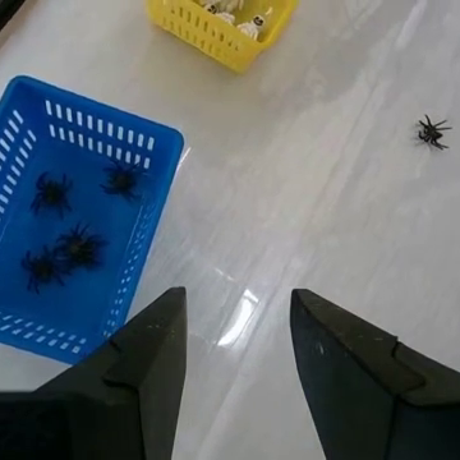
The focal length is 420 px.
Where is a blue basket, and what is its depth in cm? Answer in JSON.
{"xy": [59, 134], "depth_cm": 29.3}
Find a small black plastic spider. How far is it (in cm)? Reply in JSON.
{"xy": [53, 191], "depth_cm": 29.5}
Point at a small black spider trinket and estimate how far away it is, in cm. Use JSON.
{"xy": [124, 176], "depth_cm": 30.6}
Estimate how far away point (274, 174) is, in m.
0.333
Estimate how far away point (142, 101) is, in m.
0.327
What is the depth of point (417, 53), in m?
0.385
